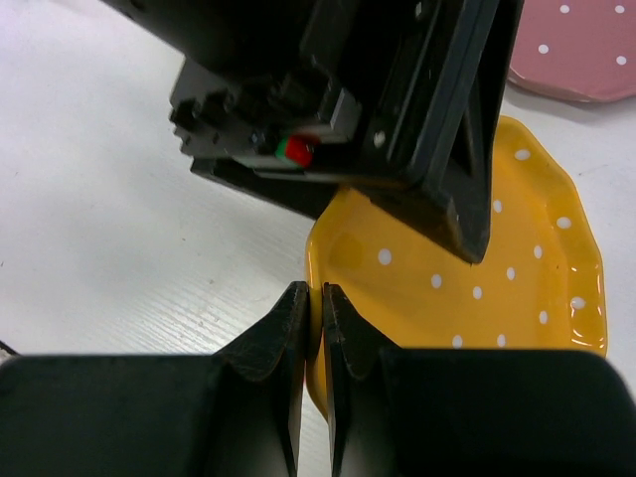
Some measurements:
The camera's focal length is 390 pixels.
Query: Please tell me the depth of the surface at (112, 310) as seen from the camera. A rough figure will do. Answer in a sentence.
Result: Seen from the camera, the surface at (112, 310) lies at a depth of 257 mm.
Query: Please tell me the depth of the surface at (595, 58) as seen from the camera. A rough figure will do. Answer in a sentence.
Result: Seen from the camera, the surface at (595, 58) lies at a depth of 255 mm.
Query: Please tell me the depth of the surface at (521, 369) as seen from the camera. A rough figure will do. Answer in a sentence.
Result: Seen from the camera, the surface at (521, 369) lies at a depth of 33 mm.
Query: Please tell me the depth of the surface at (384, 301) as seen from the camera. A rough figure will do. Answer in a sentence.
Result: Seen from the camera, the surface at (384, 301) lies at a depth of 172 mm.
Query: Please tell me the depth of the surface at (548, 101) as seen from the camera. A rough figure will do. Answer in a sentence.
Result: Seen from the camera, the surface at (548, 101) lies at a depth of 260 mm.
